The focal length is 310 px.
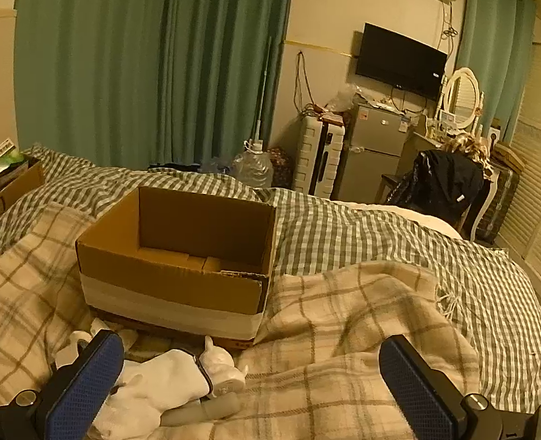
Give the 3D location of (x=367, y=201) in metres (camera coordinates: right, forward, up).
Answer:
(0.718, 2.204, 0.143)

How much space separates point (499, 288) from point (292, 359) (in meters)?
0.501

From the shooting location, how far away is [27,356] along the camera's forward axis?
25.7 centimetres

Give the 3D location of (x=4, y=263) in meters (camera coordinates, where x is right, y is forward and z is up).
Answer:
(-0.376, 0.313, -0.054)

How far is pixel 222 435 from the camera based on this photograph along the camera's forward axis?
221 millimetres

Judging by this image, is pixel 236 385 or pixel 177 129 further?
pixel 177 129

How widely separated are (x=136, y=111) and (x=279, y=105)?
42.41 inches

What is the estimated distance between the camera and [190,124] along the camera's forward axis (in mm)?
2375

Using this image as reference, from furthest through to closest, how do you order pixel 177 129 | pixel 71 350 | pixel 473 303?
1. pixel 177 129
2. pixel 473 303
3. pixel 71 350

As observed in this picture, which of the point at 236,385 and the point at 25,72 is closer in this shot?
the point at 236,385

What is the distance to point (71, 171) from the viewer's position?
0.669 metres

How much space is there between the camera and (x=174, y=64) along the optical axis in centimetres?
212.9

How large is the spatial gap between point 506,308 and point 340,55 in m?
2.172

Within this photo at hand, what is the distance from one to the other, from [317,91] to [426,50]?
0.997m

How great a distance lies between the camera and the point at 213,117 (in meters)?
2.376

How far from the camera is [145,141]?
7.050ft

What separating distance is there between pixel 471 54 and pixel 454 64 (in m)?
0.210

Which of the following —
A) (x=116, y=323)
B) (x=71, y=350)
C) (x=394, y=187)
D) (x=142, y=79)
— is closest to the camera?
(x=71, y=350)

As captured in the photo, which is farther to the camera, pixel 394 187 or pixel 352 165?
pixel 352 165

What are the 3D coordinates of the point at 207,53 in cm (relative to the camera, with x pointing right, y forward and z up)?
(-47.2, 213.2, 131.4)

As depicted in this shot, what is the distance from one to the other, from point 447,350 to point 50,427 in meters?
0.366

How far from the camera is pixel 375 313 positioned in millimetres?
351

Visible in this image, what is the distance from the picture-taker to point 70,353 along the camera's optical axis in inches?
9.54
